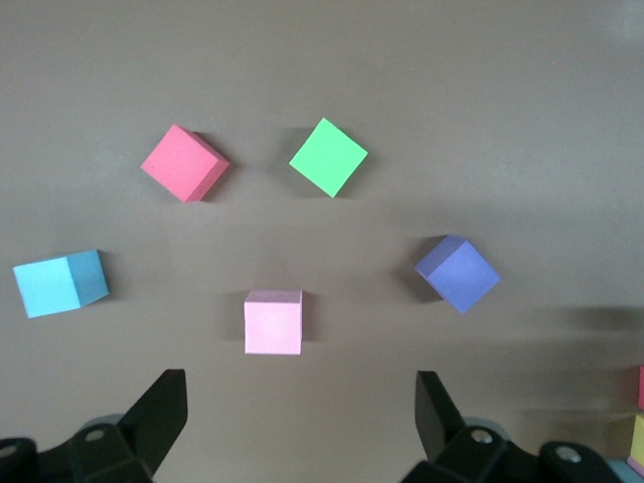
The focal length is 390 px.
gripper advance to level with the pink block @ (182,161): 25.9 centimeters
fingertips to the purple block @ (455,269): 31.2 centimeters
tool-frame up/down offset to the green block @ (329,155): up: 13.5 centimeters
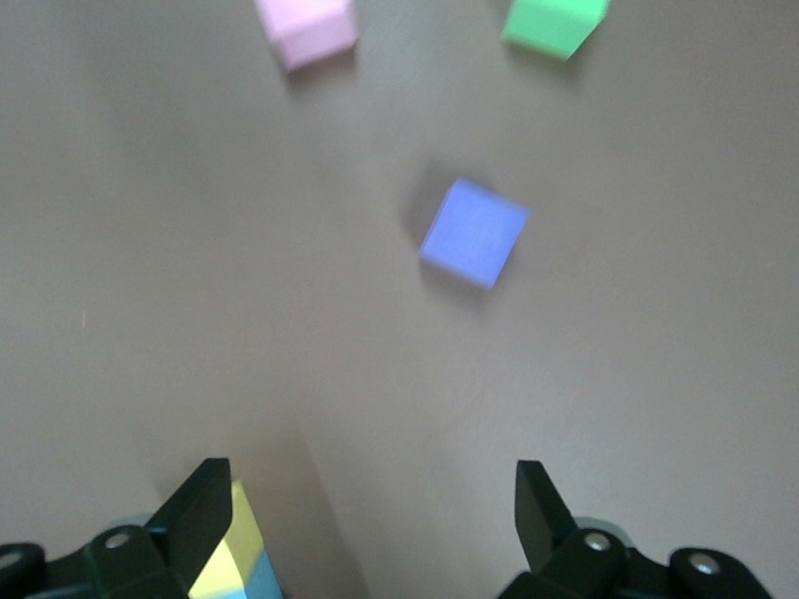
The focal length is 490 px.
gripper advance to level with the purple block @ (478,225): 20.3 centimeters
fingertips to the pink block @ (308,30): 33.0 centimeters
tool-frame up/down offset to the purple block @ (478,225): up: 10.4 centimeters
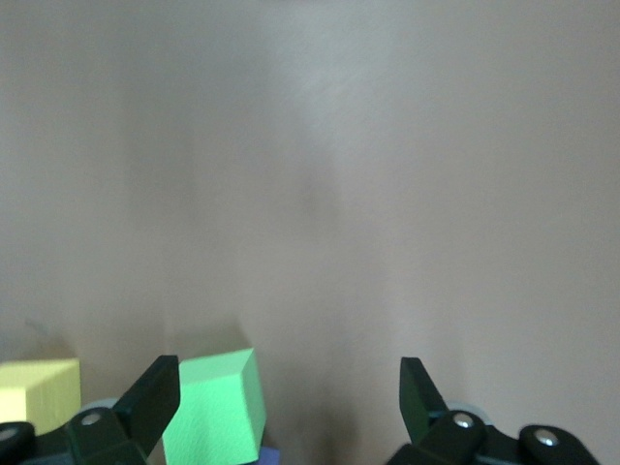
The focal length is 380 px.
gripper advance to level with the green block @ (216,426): 7.2 centimeters
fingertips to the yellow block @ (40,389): 20.9 centimeters
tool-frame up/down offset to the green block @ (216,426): down: 6.8 centimeters
